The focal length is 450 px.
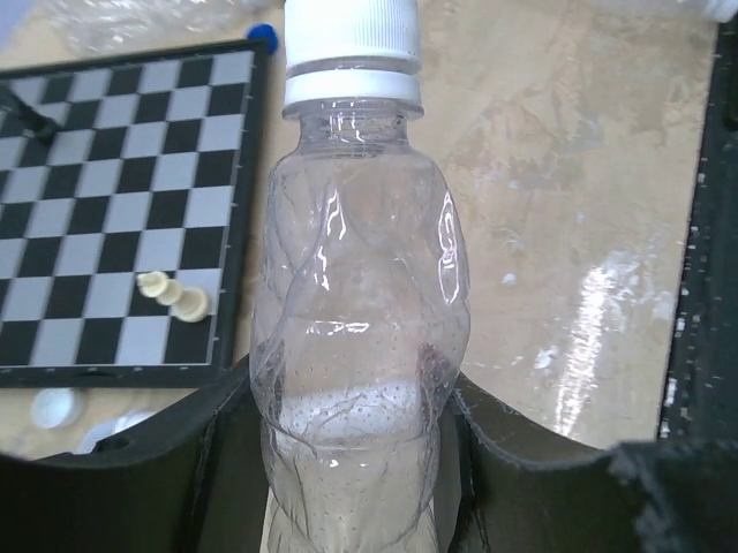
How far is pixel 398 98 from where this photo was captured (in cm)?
9.1

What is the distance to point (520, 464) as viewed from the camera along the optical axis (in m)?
0.05

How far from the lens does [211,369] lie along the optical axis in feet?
1.00

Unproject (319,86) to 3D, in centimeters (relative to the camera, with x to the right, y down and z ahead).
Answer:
(-1.1, -3.9, 8.9)

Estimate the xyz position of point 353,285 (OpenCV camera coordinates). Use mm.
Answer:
(-4, 1, 88)

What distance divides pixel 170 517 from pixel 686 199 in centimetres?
36.8

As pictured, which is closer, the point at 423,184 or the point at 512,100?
the point at 423,184

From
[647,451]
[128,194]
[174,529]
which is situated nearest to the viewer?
[647,451]

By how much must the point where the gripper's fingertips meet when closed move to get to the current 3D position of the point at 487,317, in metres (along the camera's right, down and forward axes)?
(0.084, 0.001, 0.162)

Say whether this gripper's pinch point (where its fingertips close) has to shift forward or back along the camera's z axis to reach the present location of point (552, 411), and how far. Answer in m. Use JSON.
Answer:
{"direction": "forward", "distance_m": 0.135}

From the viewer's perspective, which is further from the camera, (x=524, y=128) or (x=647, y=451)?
(x=524, y=128)

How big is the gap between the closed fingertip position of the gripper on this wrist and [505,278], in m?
0.20

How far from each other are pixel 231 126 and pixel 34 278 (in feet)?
0.65

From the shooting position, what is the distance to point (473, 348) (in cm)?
30.4

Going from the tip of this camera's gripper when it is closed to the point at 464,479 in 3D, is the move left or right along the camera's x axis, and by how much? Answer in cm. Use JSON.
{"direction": "right", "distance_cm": 2.3}

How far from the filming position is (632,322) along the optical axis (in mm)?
294

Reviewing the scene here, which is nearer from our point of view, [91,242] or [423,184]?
[423,184]

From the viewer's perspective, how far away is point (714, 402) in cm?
26.7

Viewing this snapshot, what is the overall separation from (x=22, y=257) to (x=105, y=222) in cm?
7.4

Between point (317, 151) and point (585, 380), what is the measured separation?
0.26 m

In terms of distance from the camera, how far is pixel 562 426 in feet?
0.92

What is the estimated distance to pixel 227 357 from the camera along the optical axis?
309mm

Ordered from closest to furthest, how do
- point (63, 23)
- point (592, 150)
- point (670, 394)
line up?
point (670, 394)
point (592, 150)
point (63, 23)

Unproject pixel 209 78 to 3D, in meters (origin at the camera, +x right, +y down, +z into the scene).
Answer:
(-0.150, -0.181, 0.400)

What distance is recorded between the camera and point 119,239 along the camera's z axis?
0.35m

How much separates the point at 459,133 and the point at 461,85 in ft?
0.16
